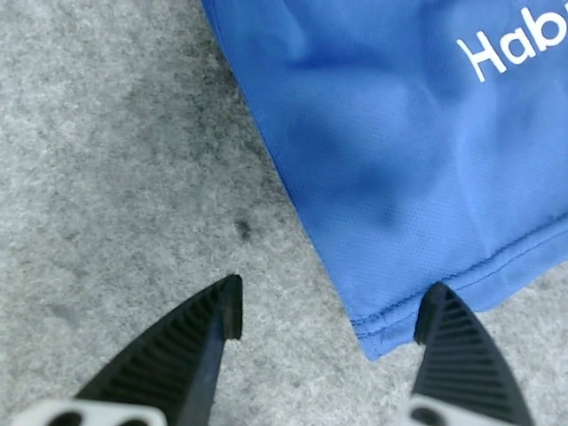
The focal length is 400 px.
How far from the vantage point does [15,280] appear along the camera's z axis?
15.0cm

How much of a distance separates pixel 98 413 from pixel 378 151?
0.418 ft

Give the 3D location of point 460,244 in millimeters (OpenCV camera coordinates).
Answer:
(70, 13, 166)

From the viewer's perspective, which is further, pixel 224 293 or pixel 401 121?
pixel 401 121

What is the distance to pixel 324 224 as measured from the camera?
160 millimetres

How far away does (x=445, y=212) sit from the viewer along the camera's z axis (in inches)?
6.46

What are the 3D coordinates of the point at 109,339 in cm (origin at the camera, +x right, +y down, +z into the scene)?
(-6.9, 4.8, 15.4)

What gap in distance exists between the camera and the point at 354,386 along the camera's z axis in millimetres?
164

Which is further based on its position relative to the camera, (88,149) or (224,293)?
(88,149)

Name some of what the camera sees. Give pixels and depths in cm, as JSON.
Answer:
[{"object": "blue shirt", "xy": [399, 133], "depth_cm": 16.0}]

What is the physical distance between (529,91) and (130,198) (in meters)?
0.170

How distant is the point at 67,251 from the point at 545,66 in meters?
0.208

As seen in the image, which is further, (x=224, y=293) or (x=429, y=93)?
(x=429, y=93)

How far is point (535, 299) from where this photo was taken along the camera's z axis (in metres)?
0.174

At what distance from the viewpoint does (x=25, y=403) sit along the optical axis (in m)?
0.149

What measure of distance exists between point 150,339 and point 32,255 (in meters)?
0.087

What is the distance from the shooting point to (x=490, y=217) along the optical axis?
0.168 metres

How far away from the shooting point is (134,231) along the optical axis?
0.156 m
